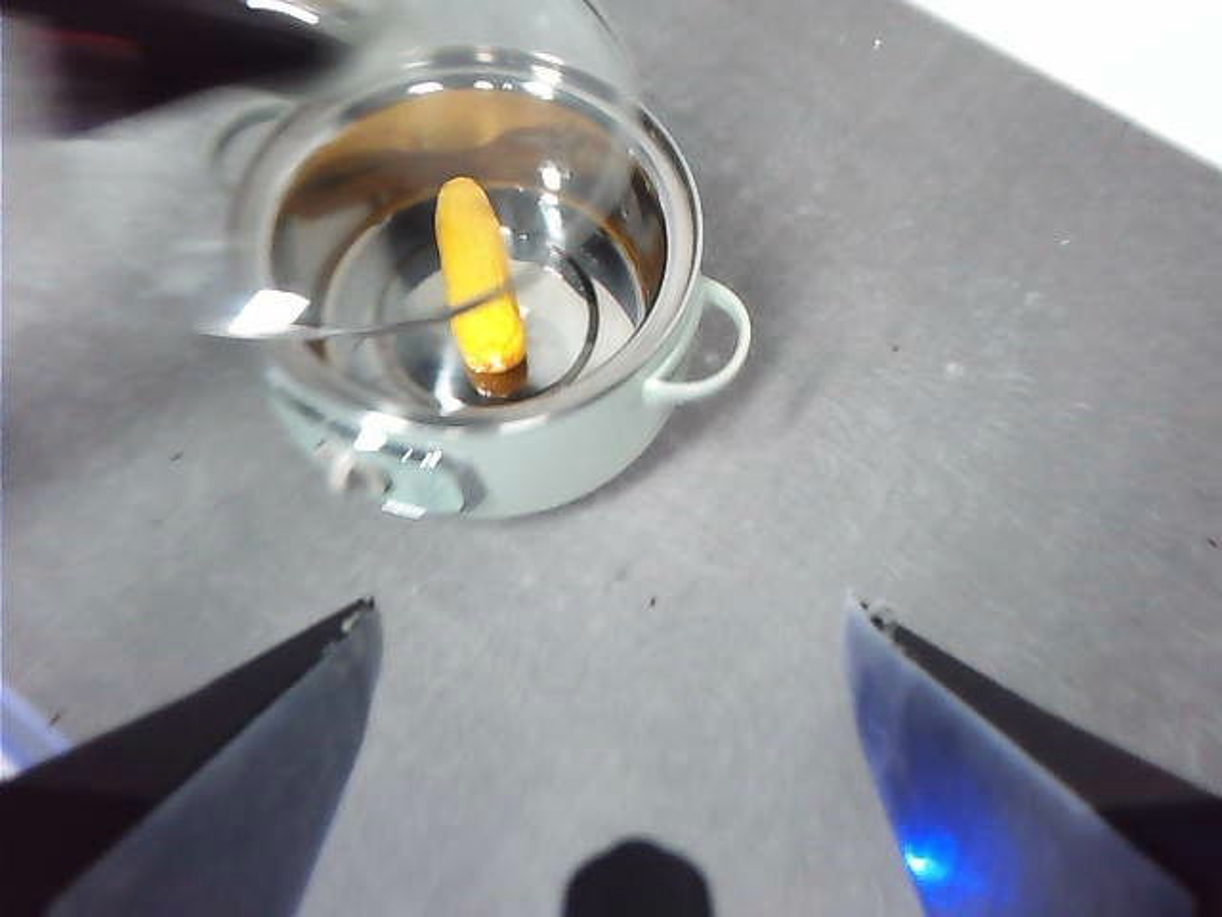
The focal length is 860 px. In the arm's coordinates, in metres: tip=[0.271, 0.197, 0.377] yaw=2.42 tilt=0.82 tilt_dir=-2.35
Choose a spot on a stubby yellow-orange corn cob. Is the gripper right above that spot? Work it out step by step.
Stubby yellow-orange corn cob: at (478, 283)
Going straight down, the gripper lands at: (576, 796)
Gap right in the image ≈ -0.063 m
Gap up in the image ≈ 0.246 m
Image right, in the arm's axes = (cos(yaw), sin(yaw)) = (cos(2.42), sin(2.42)) = (-0.751, 0.661)
Image up, in the arm's axes = (-sin(yaw), cos(yaw)) = (-0.661, -0.751)
Move = gap right · image right + gap up · image up = -0.063 · (-0.751, 0.661) + 0.246 · (-0.661, -0.751) = (-0.115, -0.226) m
New position = tip + move = (0.271, 0.197) + (-0.115, -0.226) = (0.156, -0.029) m
Distance to move = √((-0.115)² + (-0.226)²) = 0.254 m
Lined up (within 0.02 m)? 0.254 ≥ 0.02, so no
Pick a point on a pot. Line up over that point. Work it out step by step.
Pot: at (569, 453)
Going straight down, the gripper lands at: (576, 796)
Gap right in the image ≈ -0.011 m
Gap up in the image ≈ 0.154 m
Image right, in the arm's axes = (cos(yaw), sin(yaw)) = (cos(2.42), sin(2.42)) = (-0.751, 0.661)
Image up, in the arm's axes = (-sin(yaw), cos(yaw)) = (-0.661, -0.751)
Move = gap right · image right + gap up · image up = -0.011 · (-0.751, 0.661) + 0.154 · (-0.661, -0.751) = (-0.094, -0.123) m
New position = tip + move = (0.271, 0.197) + (-0.094, -0.123) = (0.177, 0.074) m
Distance to move = √((-0.094)² + (-0.123)²) = 0.155 m
Lined up before the move (within 0.02 m)? 0.155 ≥ 0.02, so no
